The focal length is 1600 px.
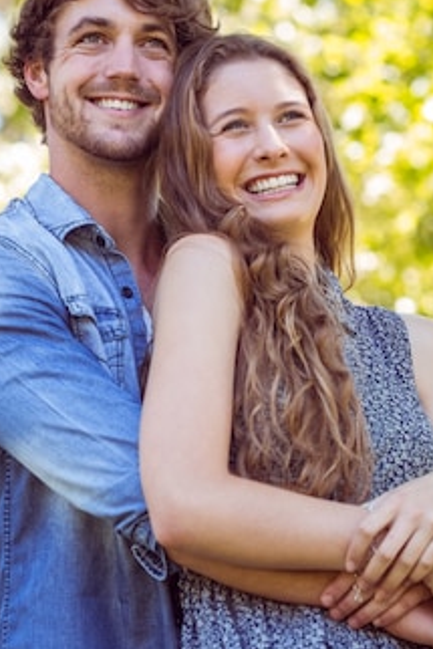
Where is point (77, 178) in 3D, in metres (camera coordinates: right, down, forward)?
(-0.27, -0.28, 3.09)

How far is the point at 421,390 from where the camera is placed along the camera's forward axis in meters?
2.80

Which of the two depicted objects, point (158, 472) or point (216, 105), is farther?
point (216, 105)

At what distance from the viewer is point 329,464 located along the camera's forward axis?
2.49 m

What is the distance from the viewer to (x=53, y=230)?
9.45ft

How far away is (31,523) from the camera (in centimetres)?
266

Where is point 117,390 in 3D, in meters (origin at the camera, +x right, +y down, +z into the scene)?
(-0.16, 0.10, 2.55)

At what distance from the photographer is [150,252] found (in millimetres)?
3107

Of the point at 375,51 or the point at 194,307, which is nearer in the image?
the point at 194,307

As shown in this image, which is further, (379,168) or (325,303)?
(379,168)

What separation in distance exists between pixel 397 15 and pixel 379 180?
1060mm

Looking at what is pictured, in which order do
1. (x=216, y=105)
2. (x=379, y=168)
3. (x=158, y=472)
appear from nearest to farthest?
(x=158, y=472) < (x=216, y=105) < (x=379, y=168)

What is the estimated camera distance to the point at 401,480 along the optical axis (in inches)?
102

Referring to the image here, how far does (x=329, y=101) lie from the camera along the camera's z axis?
7559mm

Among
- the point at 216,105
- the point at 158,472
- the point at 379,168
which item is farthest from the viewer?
the point at 379,168

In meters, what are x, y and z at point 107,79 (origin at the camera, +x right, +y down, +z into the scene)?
(-0.21, -0.46, 3.06)

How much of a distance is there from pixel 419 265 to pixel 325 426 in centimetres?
491

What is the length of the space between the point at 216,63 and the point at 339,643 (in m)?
1.11

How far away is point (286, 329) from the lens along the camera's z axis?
2.56 meters

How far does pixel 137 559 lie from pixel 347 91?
5086mm

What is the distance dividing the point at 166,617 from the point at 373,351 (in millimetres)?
581

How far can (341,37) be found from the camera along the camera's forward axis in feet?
25.6

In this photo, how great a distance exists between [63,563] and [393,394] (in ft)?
2.03
